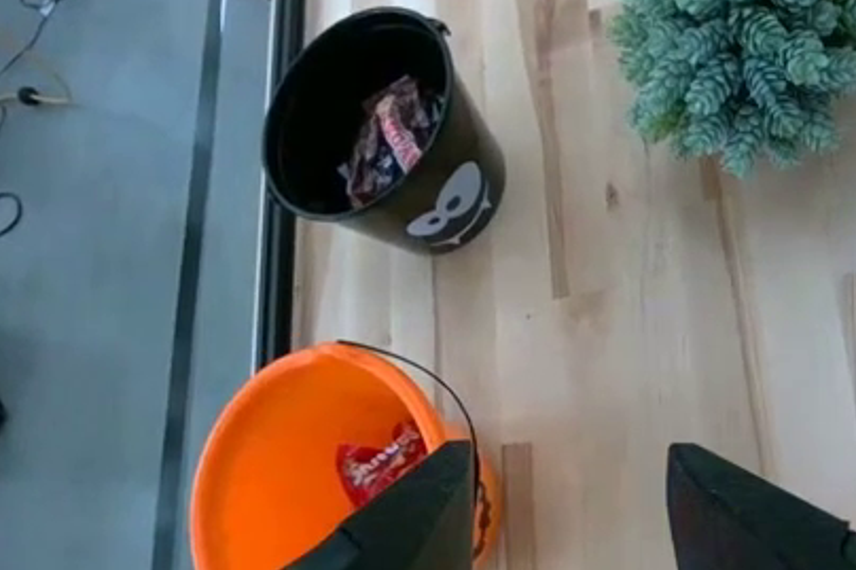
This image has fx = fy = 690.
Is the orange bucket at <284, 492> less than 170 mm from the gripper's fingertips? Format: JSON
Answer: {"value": false}
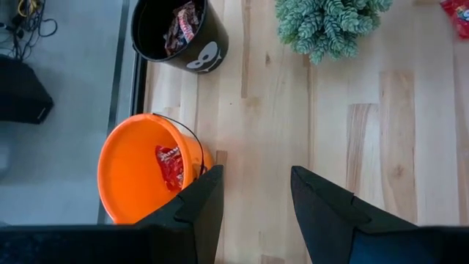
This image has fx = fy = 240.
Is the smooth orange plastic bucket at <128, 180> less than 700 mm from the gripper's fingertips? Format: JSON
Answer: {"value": true}
